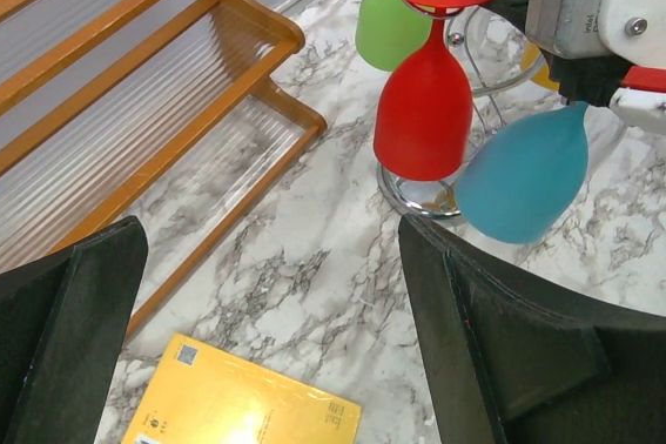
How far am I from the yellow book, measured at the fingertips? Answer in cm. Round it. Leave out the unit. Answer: 40
